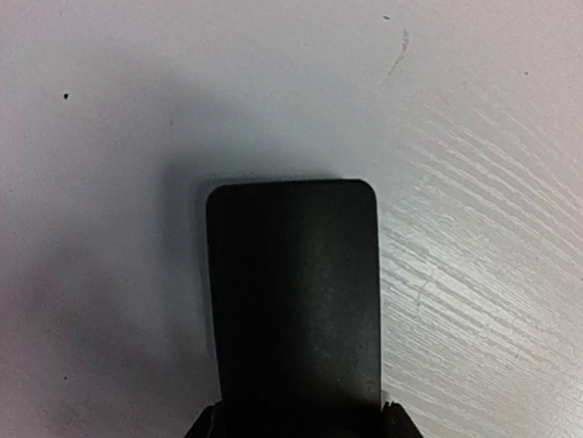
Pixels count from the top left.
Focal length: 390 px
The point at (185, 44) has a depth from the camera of 0.097 metres.
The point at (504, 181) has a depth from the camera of 0.094 metres.
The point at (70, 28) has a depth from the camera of 0.098 metres.
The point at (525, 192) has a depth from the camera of 0.094 metres.
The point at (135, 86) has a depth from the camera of 0.097 metres.
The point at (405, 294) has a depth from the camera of 0.095 metres.
